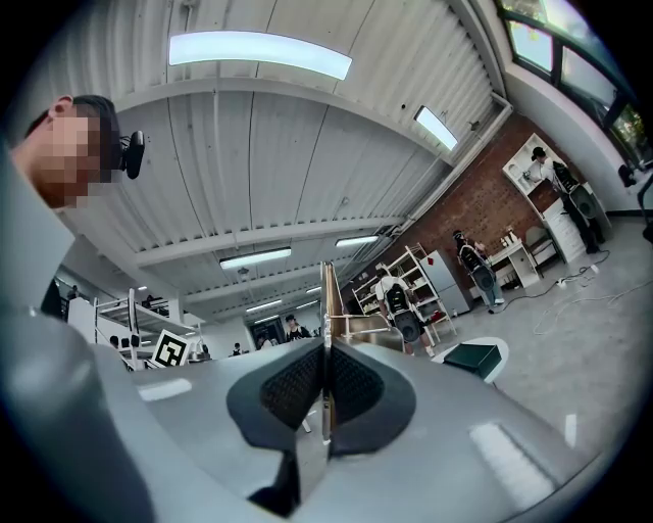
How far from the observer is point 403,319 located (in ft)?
6.412

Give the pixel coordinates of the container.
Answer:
(472, 358)

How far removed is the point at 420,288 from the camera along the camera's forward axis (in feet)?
12.464

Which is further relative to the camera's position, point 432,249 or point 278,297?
point 278,297

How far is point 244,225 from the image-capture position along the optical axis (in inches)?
81.96

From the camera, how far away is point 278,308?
17.198 ft

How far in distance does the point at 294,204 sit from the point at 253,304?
3992 millimetres

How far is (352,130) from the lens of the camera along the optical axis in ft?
4.757

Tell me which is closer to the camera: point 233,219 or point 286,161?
point 286,161

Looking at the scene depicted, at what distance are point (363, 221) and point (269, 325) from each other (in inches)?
188.11

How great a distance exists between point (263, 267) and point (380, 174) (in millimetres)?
3006

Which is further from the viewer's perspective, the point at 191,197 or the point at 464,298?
the point at 464,298

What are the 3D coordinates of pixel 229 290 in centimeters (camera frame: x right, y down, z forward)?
(-239.8, 71.2, 337.5)

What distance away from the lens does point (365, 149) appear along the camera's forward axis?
5.748 feet

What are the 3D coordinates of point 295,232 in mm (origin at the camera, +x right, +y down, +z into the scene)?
(-523, -481, 2490)

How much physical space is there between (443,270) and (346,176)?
105.96 inches

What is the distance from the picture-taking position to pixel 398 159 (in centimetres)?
209.3

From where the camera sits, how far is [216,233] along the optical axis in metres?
1.964
